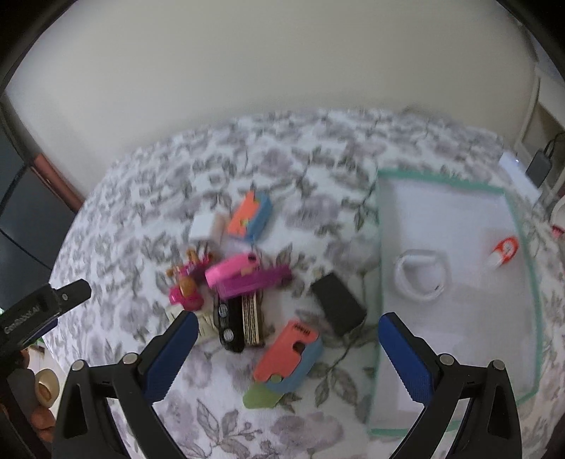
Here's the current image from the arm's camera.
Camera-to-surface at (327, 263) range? 239 millimetres
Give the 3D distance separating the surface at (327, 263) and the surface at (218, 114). 496 millimetres
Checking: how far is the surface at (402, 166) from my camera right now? 285 millimetres
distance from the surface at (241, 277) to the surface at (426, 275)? 199 millimetres
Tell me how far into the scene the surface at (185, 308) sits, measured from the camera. 217 millimetres
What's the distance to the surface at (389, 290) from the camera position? 205 millimetres
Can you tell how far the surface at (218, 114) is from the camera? 477 millimetres
